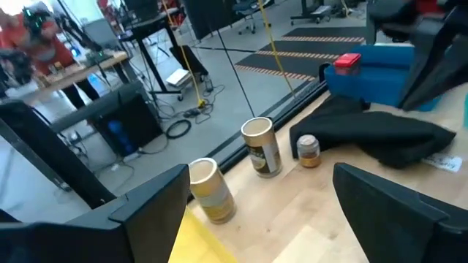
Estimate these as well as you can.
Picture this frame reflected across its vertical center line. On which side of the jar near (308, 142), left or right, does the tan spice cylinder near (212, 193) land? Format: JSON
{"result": "right"}

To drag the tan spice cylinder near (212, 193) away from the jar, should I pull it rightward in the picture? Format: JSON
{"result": "no"}

